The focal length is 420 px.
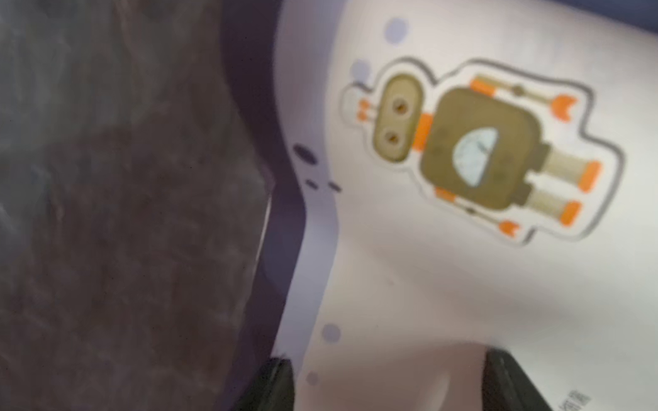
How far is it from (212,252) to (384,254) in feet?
0.14

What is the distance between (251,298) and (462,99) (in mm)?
72

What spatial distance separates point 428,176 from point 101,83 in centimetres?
8.2

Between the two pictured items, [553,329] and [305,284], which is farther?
[305,284]

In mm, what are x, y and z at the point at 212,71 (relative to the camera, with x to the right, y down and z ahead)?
(-26, -29, 97)

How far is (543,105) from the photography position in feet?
0.20

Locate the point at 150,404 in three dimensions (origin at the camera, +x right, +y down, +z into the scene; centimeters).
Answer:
(-4.8, 5.0, 13.6)

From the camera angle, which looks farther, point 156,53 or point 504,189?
point 156,53

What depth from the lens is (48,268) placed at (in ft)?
0.43

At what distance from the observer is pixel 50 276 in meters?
0.13

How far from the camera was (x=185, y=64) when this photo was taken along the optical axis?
0.10 m

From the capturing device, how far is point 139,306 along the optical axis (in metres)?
0.13

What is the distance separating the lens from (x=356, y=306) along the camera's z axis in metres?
0.10

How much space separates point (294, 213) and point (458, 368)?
0.168 feet

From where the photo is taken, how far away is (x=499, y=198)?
0.07 meters

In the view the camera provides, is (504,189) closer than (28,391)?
Yes

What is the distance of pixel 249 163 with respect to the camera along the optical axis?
0.10 meters

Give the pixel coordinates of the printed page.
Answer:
[639, 283]
